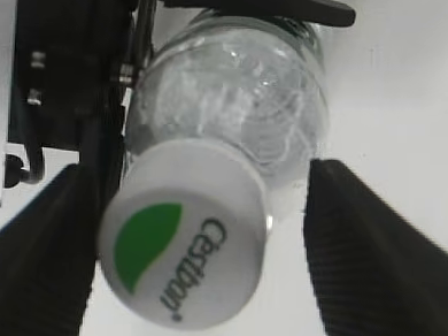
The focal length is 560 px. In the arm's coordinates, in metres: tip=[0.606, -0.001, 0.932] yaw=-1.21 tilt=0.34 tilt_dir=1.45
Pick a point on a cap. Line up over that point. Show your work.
Cap: at (183, 250)
Going straight down, the gripper lands at: (202, 204)
Error right in the image ≈ 0.006 m, after correcting for the viewing angle (in raw pixels, the point is left of the landing spot)
Error up in the image ≈ 0.008 m, after correcting for the viewing angle (in raw pixels, the point is below the landing spot)
Image right, in the arm's axes = (cos(yaw), sin(yaw)) = (cos(-1.21), sin(-1.21)) = (0.353, -0.936)
Image up, in the arm's axes = (-sin(yaw), cos(yaw)) = (0.936, 0.353)
Move = error right · image right + error up · image up = 0.006 · (0.353, -0.936) + 0.008 · (0.936, 0.353) = (0.010, -0.003) m
Goal = tip + move = (0.606, -0.001) + (0.010, -0.003) = (0.616, -0.004) m
Distance to move = √(0.010² + (-0.003)²) = 0.010 m
Lined up already (within 0.02 m)? 0.010 < 0.02, so yes
